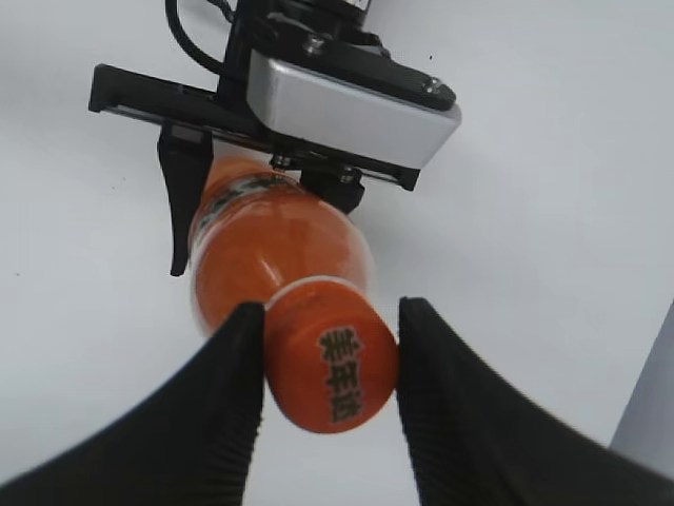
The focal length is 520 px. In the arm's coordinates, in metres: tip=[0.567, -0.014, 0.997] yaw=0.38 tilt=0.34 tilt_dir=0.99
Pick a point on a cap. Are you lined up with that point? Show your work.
Cap: pixel (332, 373)
Going straight down, the gripper lands at: (334, 343)
Offset right in the image ≈ -0.004 m
Offset up in the image ≈ -0.002 m
Image right, in the arm's axes = (cos(yaw), sin(yaw)) = (cos(0.38), sin(0.38)) = (0.929, 0.371)
Image up, in the arm's axes = (-sin(yaw), cos(yaw)) = (-0.371, 0.929)
Move = offset right × image right + offset up × image up = -0.004 × (0.929, 0.371) + (-0.002) × (-0.371, 0.929) = (-0.003, -0.003) m
Target = tip + move = (0.567, -0.014) + (-0.003, -0.003) = (0.564, -0.017) m
Length of the move = √((-0.003)² + (-0.003)²) = 0.004 m
Lined up (within 0.02 m)? 0.004 < 0.02, so yes
